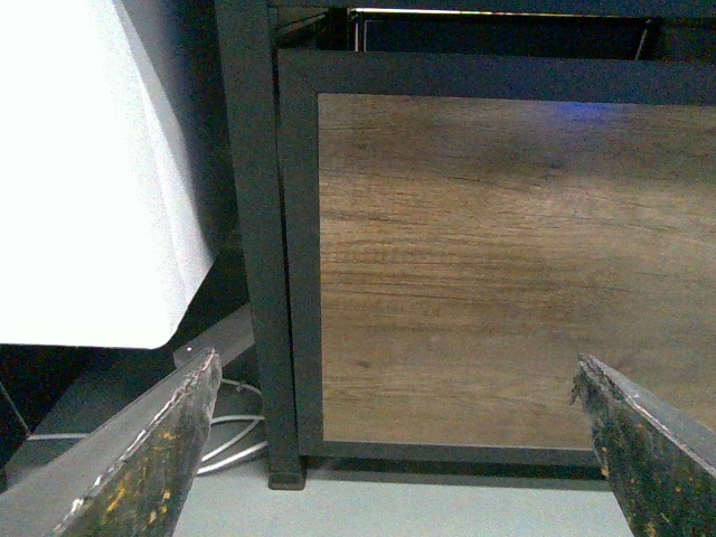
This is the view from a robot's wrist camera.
**Question:** Relative to the gripper, is the black post @ column 252, row 225 on the left? Answer yes or no.
**Answer:** yes

**Question:** Along the gripper's pointing direction, how far is the fingertip plane from the black post @ column 252, row 225? A rough figure will do.
**Answer:** Roughly 27 cm.

